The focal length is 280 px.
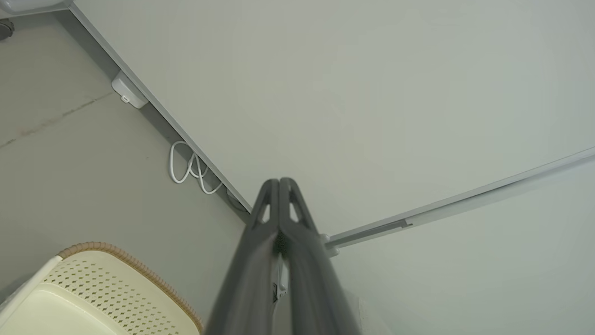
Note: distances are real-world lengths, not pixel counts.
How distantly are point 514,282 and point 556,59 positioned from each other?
31.92 inches

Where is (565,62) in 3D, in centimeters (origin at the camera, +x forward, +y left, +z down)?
(60.4, -59.9, -23.6)

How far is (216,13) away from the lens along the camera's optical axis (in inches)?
22.88

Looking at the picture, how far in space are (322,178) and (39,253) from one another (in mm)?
649

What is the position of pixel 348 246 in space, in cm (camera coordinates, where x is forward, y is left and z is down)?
(99.0, -18.4, 28.3)

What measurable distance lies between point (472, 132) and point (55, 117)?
959 mm

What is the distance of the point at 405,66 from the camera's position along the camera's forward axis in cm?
62.9

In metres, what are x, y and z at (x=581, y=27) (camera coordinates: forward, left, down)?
(0.563, -0.601, -0.296)

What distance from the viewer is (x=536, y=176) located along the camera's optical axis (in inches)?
30.51

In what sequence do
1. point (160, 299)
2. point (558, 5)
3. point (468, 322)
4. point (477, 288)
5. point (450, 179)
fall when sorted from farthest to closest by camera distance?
point (468, 322), point (477, 288), point (450, 179), point (558, 5), point (160, 299)

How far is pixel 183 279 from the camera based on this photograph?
647mm

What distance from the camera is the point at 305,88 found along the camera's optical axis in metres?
0.666

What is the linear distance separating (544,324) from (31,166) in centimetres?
178.8

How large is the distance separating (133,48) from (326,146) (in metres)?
0.536

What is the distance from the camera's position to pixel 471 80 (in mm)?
639

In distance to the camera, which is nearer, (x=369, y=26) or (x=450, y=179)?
(x=369, y=26)

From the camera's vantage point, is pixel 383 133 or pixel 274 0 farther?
pixel 383 133

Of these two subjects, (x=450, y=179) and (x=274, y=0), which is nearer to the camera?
(x=274, y=0)

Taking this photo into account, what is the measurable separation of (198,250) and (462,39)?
2.661ft

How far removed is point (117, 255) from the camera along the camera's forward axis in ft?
1.239

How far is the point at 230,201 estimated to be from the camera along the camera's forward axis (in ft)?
3.091

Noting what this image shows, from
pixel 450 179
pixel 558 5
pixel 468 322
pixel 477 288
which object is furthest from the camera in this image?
pixel 468 322

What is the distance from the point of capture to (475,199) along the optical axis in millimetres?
837
